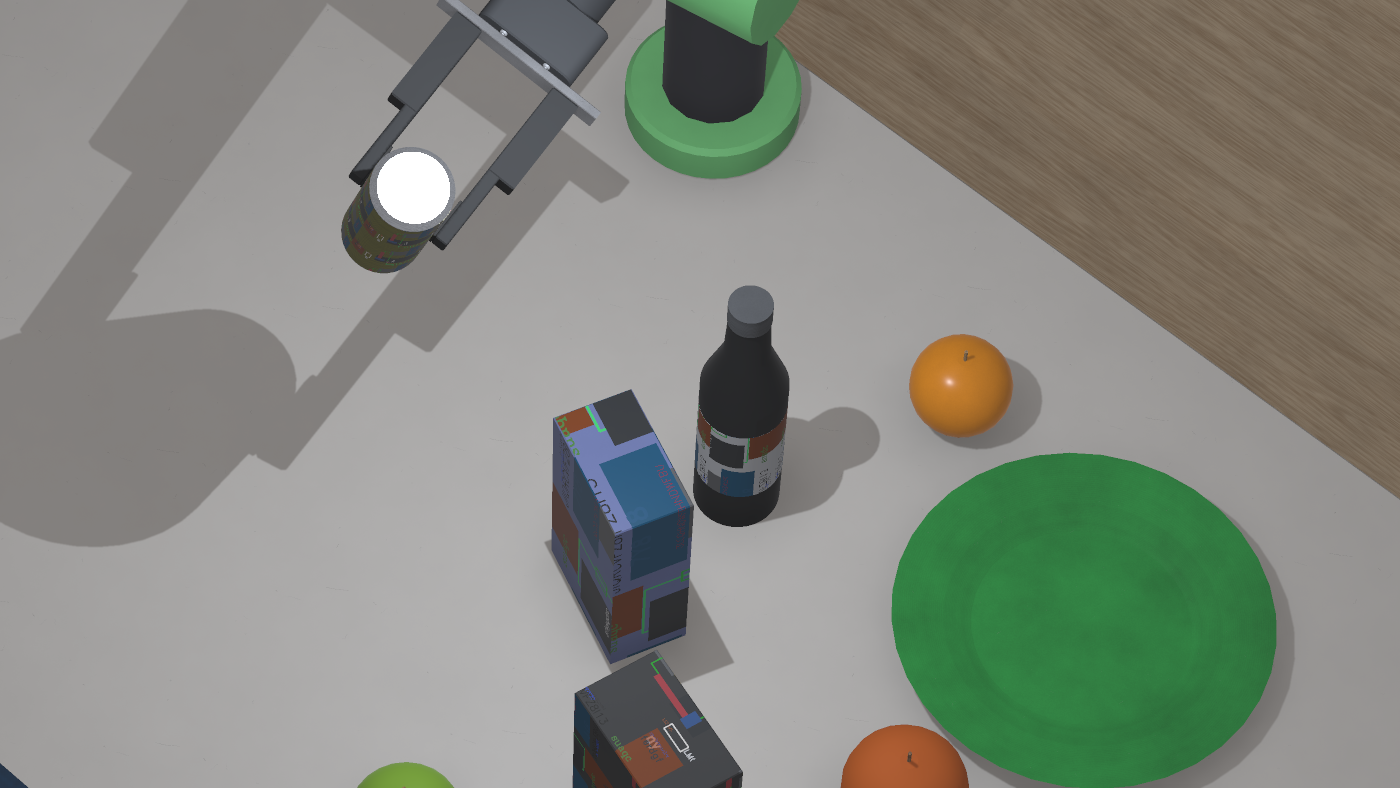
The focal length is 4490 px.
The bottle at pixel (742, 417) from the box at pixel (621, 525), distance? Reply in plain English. roughly 0.4 feet
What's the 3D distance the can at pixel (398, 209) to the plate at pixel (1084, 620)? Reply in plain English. Roughly 2.0 feet.
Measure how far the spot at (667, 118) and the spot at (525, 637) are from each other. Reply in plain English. I get 1.4 feet.
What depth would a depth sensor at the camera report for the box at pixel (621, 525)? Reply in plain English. 9.5 feet or so.
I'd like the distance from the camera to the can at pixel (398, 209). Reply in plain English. 9.0 feet from the camera.
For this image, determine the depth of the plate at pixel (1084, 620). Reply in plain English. I'd estimate 10.0 feet.
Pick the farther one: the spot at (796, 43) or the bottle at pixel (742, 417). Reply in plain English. The spot at (796, 43) sits farther back.
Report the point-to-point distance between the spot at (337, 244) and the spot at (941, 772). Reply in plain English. Best guess: 2.0 feet.
